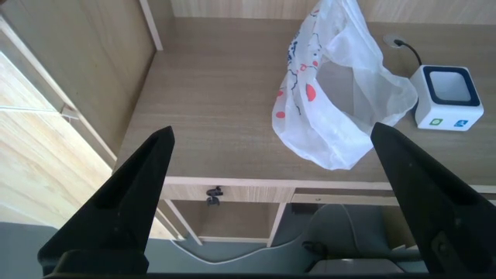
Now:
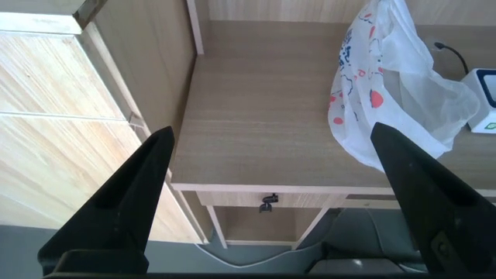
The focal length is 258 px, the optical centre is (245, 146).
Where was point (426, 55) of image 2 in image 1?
[376, 51]
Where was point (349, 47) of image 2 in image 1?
[296, 42]
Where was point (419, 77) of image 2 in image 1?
[371, 72]
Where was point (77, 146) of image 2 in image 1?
[19, 138]
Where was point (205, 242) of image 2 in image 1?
[180, 238]
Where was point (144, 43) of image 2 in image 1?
[77, 35]
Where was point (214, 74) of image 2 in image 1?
[170, 70]
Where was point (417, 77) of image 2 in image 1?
[368, 73]
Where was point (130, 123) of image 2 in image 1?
[62, 114]
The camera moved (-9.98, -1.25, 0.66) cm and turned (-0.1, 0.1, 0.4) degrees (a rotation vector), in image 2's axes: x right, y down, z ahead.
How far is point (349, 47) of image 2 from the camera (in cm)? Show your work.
In image 1: (296, 42)
Lens distortion: small
Without the rotation = (296, 42) rotated by (0.1, -0.1, -0.4) degrees = (295, 41)
Disparity in x = 295 - 349 = -54 px
Pixels from centre = 295 - 245 = 50 px
Depth = (focal length × move right - pixels from centre × move ahead) / disparity = (258 × (-9.98) - 50 × 0.66) / (-54) = (-2574.84 - 33) / (-54) = -2607.84 / (-54) = 48.3 cm
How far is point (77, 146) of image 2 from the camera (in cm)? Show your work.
In image 1: (19, 138)
Lens distortion: small
Without the rotation = (19, 138) rotated by (0.1, -0.1, -0.4) degrees = (18, 139)
Disparity in x = 18 - 77 = -59 px
Pixels from centre = 18 - 245 = -227 px
Depth = (focal length × move right - pixels from centre × move ahead) / disparity = (258 × (-9.98) - (-227) × 0.66) / (-59) = (-2574.84 - (-149.82)) / (-59) = -2425.02 / (-59) = 41.1 cm
